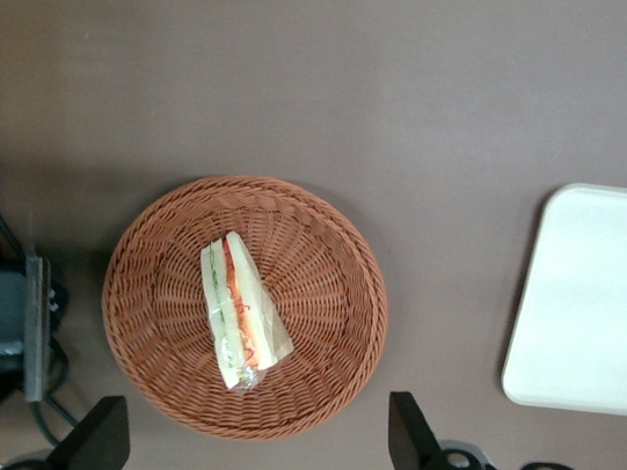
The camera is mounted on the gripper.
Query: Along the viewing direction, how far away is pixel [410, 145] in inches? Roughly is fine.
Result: roughly 19 inches
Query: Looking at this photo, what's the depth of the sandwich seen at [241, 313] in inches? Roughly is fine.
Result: roughly 16 inches
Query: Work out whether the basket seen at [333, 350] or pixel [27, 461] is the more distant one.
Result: the basket seen at [333, 350]
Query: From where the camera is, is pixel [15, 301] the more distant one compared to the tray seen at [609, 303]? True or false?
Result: false
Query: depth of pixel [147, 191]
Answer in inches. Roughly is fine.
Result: roughly 19 inches
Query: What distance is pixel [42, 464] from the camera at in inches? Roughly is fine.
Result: roughly 4 inches
